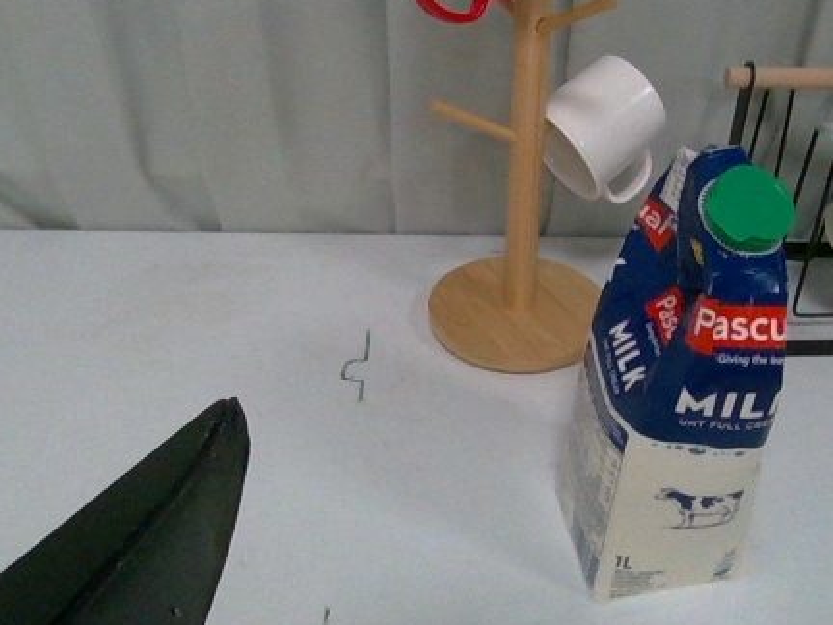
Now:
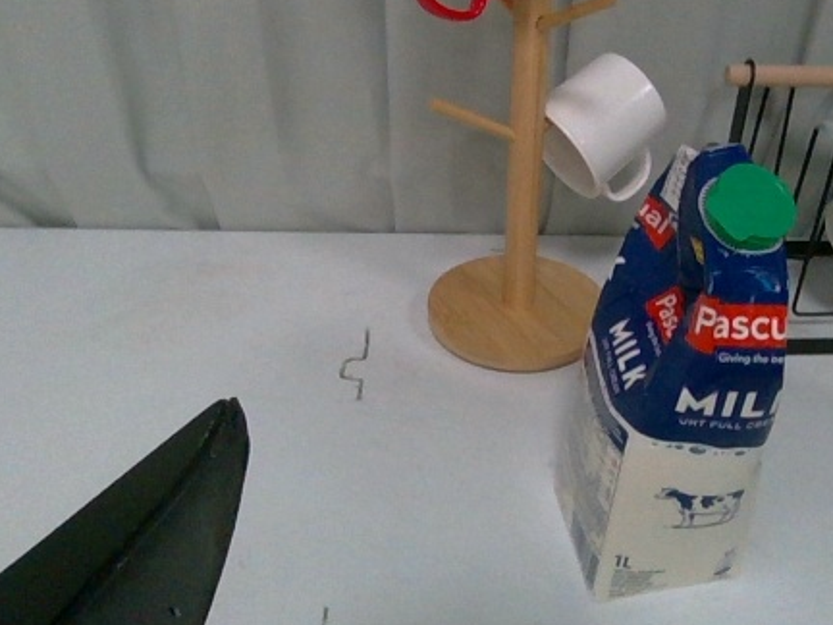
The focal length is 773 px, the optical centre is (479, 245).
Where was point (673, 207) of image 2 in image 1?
[673, 208]
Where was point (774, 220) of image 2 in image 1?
[773, 222]
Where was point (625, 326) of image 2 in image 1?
[625, 327]
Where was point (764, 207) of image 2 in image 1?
[763, 208]
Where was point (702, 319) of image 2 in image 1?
[702, 320]
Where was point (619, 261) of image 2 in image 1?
[619, 262]
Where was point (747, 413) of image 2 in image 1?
[746, 414]
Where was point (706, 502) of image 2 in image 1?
[706, 503]
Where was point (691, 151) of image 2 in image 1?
[690, 153]
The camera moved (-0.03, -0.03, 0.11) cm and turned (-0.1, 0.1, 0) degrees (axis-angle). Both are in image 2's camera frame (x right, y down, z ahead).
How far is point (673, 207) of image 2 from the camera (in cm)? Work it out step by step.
Same point in image 1: (673, 208)
Lens distortion: small
With the camera's turn undone = (673, 208) rotated by (0.1, -0.1, 0) degrees = (672, 207)
Parallax in x = 672 - 673 = -1 px, too small to triangulate
Estimated depth ≈ 32.0 cm
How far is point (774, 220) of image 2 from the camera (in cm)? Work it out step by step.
Same point in image 1: (773, 222)
Lens distortion: small
With the camera's turn undone = (773, 222) rotated by (0.1, -0.1, 0) degrees = (771, 221)
Parallax in x = 771 - 774 = -3 px, too small to triangulate
Estimated depth ≈ 26.9 cm
